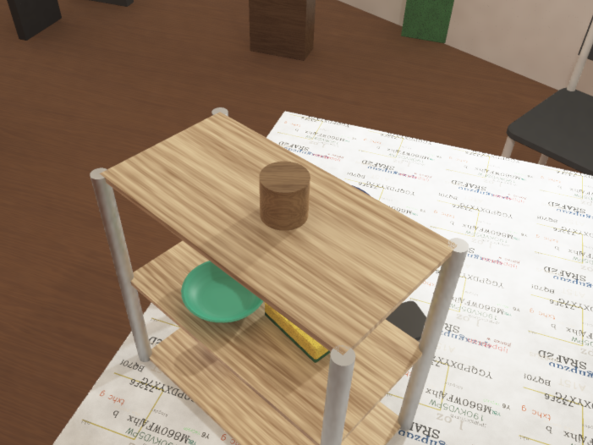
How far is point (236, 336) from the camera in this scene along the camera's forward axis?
0.708m

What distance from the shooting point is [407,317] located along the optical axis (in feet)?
3.130

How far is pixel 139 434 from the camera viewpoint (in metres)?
0.800

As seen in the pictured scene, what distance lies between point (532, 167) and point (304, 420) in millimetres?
883

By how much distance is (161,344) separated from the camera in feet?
2.958

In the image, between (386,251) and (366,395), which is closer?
(386,251)

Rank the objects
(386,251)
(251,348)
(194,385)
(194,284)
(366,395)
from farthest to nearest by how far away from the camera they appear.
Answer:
(194,385) → (194,284) → (251,348) → (366,395) → (386,251)

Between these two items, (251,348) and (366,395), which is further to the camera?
(251,348)

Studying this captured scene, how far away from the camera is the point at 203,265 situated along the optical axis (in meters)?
0.765

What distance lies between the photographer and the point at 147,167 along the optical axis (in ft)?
2.194

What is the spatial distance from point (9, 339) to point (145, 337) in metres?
1.194

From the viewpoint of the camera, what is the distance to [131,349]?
0.902m

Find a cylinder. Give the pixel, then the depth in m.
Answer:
(284, 195), 0.566 m

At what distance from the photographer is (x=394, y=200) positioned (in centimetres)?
118.6

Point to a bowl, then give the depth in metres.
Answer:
[216, 295], 0.749 metres

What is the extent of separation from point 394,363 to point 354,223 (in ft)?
0.621

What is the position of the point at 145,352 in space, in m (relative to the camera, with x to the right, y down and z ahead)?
(-0.226, 0.194, 0.871)

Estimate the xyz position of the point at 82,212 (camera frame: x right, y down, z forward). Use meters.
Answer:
(-0.828, -0.038, 2.264)

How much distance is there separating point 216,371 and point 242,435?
0.110 m
